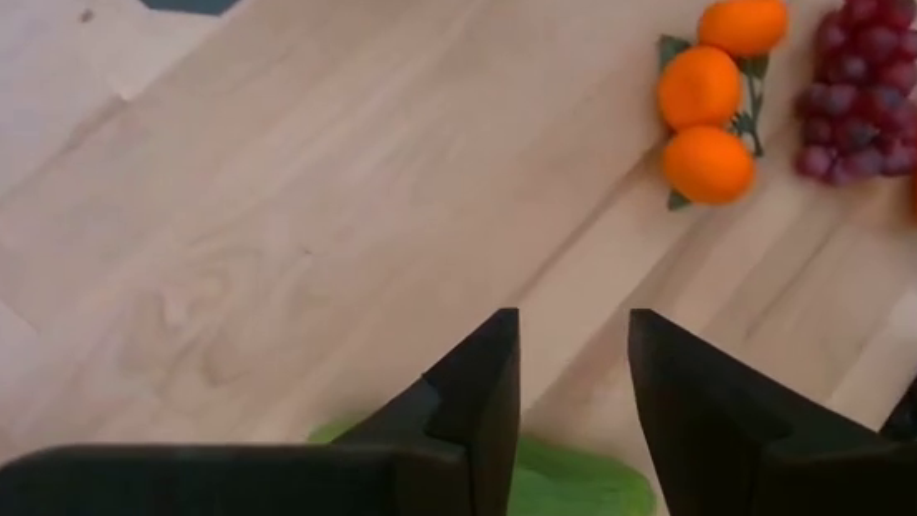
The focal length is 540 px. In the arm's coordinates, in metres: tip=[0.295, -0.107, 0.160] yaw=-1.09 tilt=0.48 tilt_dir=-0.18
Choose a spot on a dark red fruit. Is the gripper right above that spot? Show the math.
Dark red fruit: pixel (912, 43)
Where the gripper would land: (441, 286)
Gap right in the picture ≈ 0.242 m
Gap up in the picture ≈ 0.129 m
Picture right, in the arm's axes = (cos(yaw), sin(yaw)) = (cos(-1.09), sin(-1.09)) = (0.462, -0.887)
Picture up, in the arm's axes = (-sin(yaw), cos(yaw)) = (0.887, 0.462)
Move = gap right × picture right + gap up × picture up = 0.242 × (0.462, -0.887) + 0.129 × (0.887, 0.462) = (0.226, -0.155) m
Target = tip + move = (0.295, -0.107) + (0.226, -0.155) = (0.521, -0.262) m
Distance to move = √(0.226² + (-0.155)²) = 0.274 m
Lined up (within 0.02 m)? 0.274 ≥ 0.02, so no
